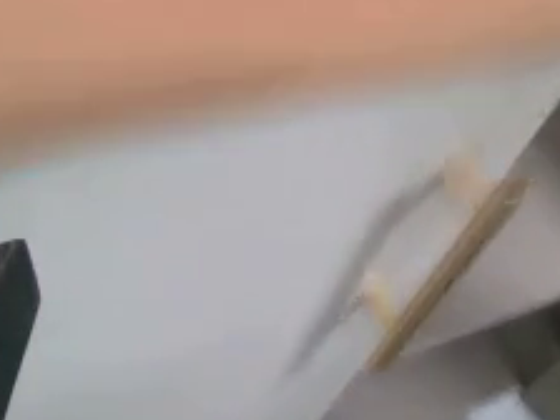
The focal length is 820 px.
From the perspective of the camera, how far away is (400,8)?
0.695 ft

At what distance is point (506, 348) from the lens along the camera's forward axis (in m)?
0.973

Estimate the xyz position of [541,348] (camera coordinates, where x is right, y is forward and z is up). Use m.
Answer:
(0.297, 0.919, -0.158)

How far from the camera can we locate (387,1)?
0.695 ft

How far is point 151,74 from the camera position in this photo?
0.566ft

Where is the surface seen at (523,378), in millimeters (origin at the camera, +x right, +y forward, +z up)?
(290, 958, -201)

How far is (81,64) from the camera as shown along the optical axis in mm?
168

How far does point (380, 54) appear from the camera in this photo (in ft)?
0.659

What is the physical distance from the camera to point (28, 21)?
6.75 inches

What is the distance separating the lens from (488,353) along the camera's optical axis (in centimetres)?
102.3

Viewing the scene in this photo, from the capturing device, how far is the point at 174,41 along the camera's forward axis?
180 millimetres
